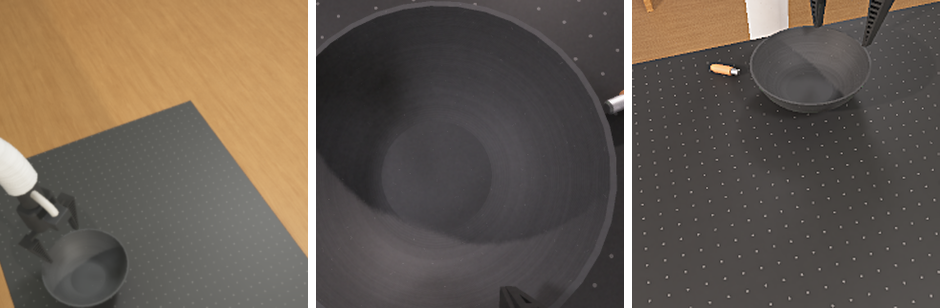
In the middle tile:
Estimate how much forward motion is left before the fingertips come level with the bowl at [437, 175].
3.2 in
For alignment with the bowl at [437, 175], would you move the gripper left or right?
right
